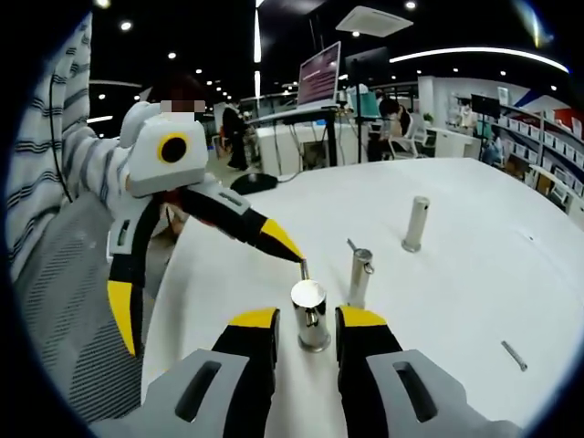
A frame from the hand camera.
measured depth of the spot at (224,264): 22.2 cm
the spot at (196,255) distance from lens: 24.0 cm
dist the spot at (276,89) to the spot at (307,303): 568.7 cm
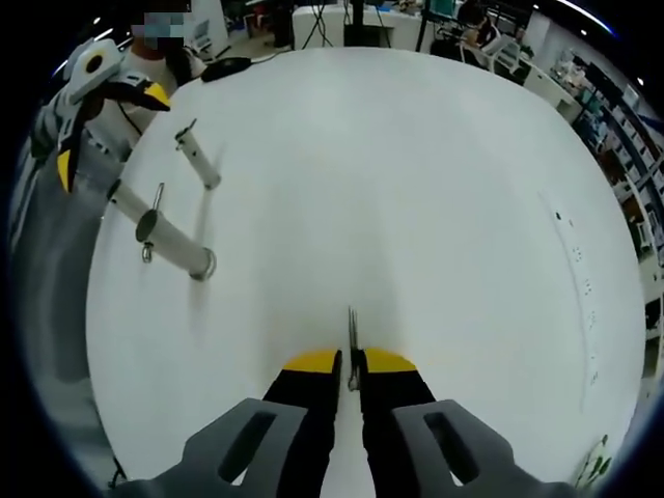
measured depth of the spot at (296,313): 13.0 cm
the spot at (477,245) distance from lens: 15.0 cm
dist the spot at (413,119) to the spot at (296,313): 23.1 cm
